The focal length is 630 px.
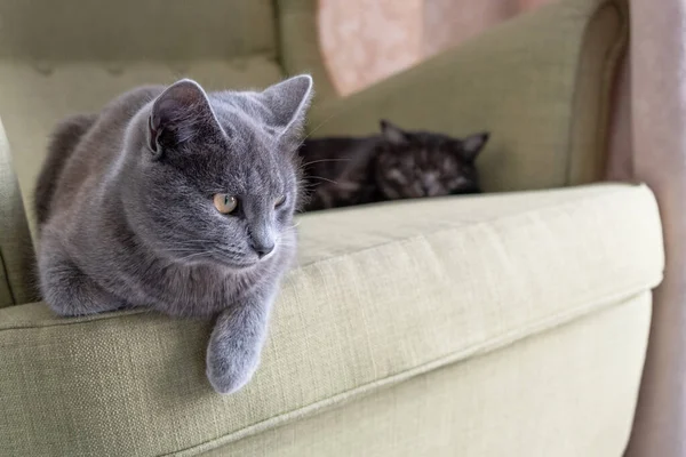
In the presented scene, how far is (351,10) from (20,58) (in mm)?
956

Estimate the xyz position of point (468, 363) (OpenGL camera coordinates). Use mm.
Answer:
(167, -181, -833)

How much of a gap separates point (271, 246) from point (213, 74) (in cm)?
125

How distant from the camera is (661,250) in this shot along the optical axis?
1.02m

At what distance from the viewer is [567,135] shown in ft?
4.03

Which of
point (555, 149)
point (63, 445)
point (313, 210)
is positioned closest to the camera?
point (63, 445)

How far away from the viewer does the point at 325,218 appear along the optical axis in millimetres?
1075

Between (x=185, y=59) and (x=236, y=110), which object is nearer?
(x=236, y=110)

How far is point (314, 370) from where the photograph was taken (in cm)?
69

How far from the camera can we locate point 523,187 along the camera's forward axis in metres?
1.31

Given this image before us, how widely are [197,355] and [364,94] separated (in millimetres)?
1127

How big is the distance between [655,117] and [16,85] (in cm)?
140

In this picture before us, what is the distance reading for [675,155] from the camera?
1.04 meters

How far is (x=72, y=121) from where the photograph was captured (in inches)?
40.0

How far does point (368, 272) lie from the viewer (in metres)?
0.76

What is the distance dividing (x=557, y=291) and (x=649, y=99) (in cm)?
42

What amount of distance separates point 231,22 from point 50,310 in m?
1.34

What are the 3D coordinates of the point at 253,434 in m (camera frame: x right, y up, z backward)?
(-0.09, -0.22, -0.66)

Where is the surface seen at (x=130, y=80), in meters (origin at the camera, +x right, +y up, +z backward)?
(-0.56, 0.39, -1.64)

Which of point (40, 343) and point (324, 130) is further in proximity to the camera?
point (324, 130)

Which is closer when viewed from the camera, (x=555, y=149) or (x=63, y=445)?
(x=63, y=445)

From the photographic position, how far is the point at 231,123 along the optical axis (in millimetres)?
637

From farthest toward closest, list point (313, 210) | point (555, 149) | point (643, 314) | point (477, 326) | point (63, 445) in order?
point (313, 210)
point (555, 149)
point (643, 314)
point (477, 326)
point (63, 445)
